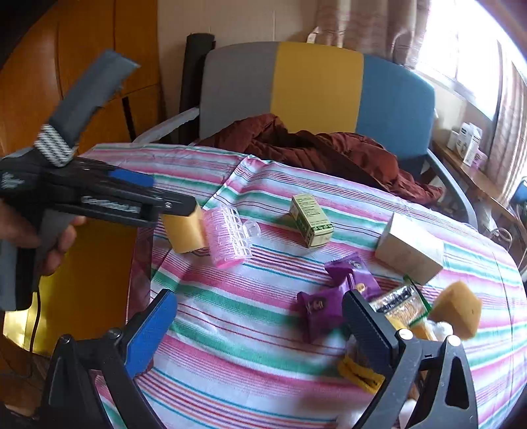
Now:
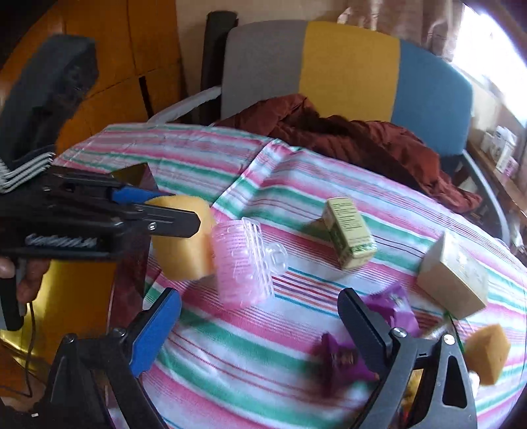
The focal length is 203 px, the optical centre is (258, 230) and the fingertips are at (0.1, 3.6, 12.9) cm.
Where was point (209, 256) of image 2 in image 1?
[203, 234]
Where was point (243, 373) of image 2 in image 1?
[238, 328]
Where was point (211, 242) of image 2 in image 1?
[204, 224]
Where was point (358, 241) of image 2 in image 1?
[317, 223]
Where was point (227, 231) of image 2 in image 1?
[211, 214]
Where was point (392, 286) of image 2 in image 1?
[351, 256]
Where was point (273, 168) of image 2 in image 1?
[250, 178]
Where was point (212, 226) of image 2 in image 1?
[203, 214]
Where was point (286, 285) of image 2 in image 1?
[264, 260]
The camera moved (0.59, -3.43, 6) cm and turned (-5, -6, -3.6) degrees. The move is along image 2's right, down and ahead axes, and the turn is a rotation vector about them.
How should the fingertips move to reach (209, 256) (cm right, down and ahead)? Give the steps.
Same point in image 1: (203, 234)
Lens distortion: small
Without the rotation = (203, 234) rotated by (5, 6, 3.6) degrees = (226, 214)
Parallax in y = 214 - 256 = -42 px
Pixels from centre = 214 - 230 = -16 px
Depth = (focal length * move down - pixels from centre * move ahead) / parallax = (203 * (-3.43) - (-16) * 6) / (-42) = (-696.29 - (-96)) / (-42) = -600.29 / (-42) = 14.3 cm
Right of the camera ~ -3.6 cm
Down from the camera ~ 1.9 cm
From the fingertips = (right, down, depth) - fingertips = (-3.6, 1.9, 14.3) - (0.1, 3.6, 12.9) = (-3.7, -1.7, 1.4) cm
Between the fingers? no
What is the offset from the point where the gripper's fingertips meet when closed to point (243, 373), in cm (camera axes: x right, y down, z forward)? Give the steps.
Same point in image 1: (238, 328)
Lens distortion: too large to triangulate
Depth by eye ~ 13.2 cm
Right of the camera ~ -1.2 cm
Down from the camera ~ 11.4 cm
From the fingertips = (right, down, depth) - fingertips = (-1.2, 11.4, 13.2) - (0.1, 3.6, 12.9) = (-1.3, 7.8, 0.3) cm
Between the fingers? no
